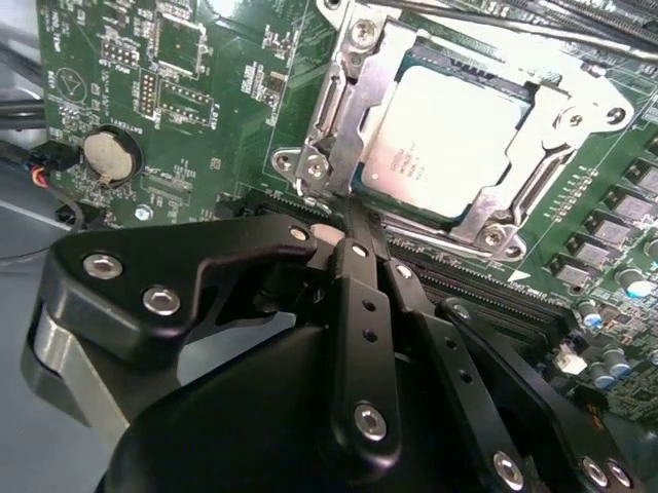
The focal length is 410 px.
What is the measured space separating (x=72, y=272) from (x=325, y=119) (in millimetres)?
95

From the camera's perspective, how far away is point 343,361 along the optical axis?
7.2 cm

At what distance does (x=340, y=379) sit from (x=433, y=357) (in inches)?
1.11

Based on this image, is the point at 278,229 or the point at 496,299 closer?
the point at 278,229

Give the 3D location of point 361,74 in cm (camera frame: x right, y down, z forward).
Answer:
(1.1, -5.3, 12.7)

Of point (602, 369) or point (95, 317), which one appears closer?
point (95, 317)

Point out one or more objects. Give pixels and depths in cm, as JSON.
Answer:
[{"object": "cpu", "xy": [447, 134], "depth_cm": 13.1}, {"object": "green motherboard", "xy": [206, 92], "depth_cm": 14.5}, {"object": "coin battery", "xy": [110, 155], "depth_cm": 15.9}]

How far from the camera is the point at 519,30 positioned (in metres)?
0.117

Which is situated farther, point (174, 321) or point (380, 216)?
point (380, 216)

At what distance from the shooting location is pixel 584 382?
0.626 ft

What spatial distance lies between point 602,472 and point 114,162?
0.584 ft

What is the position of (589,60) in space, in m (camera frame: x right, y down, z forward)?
(0.077, -0.054, 0.119)

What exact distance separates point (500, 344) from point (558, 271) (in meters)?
0.062

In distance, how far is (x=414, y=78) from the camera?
4.87 inches

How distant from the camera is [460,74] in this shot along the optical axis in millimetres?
123

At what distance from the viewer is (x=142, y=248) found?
78 millimetres

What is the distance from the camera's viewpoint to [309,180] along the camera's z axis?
5.95 inches

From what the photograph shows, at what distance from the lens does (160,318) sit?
6.6 cm
